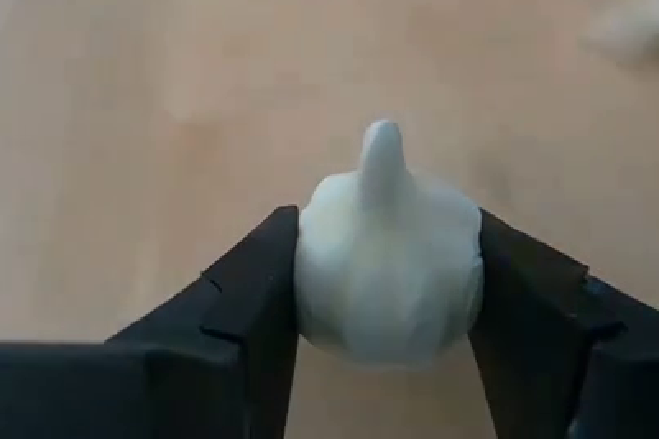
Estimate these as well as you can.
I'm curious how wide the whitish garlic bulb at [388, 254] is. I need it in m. Around 0.035 m, I'd say.
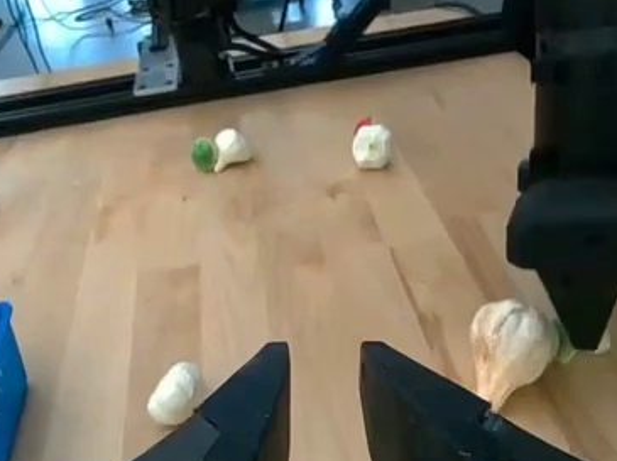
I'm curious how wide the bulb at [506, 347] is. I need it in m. Around 0.046 m, I'd say.
